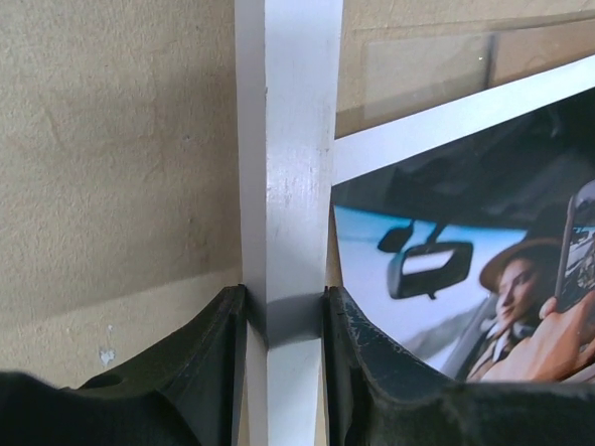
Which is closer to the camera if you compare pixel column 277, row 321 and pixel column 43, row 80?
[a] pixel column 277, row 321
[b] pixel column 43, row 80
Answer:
[b] pixel column 43, row 80
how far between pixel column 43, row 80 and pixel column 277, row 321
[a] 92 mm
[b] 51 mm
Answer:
[a] 92 mm
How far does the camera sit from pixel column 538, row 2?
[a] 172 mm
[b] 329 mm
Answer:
[a] 172 mm
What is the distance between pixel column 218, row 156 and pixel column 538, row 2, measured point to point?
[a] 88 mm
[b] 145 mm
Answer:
[b] 145 mm
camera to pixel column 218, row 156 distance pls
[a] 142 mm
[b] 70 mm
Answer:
[a] 142 mm
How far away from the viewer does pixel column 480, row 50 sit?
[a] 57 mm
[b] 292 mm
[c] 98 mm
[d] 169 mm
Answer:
[d] 169 mm
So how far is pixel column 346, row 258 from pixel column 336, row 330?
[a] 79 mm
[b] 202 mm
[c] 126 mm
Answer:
[a] 79 mm
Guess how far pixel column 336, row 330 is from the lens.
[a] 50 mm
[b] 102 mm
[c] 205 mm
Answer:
[b] 102 mm
